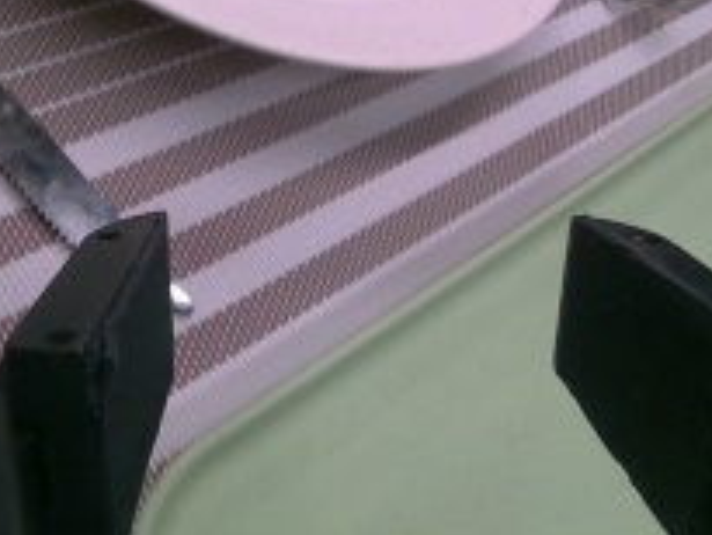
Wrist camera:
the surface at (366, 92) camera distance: 237mm
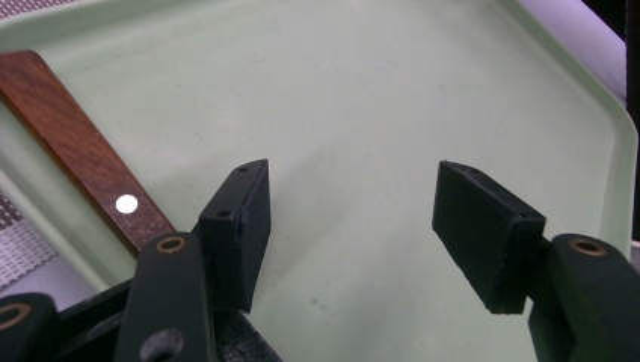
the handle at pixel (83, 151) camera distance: 99mm
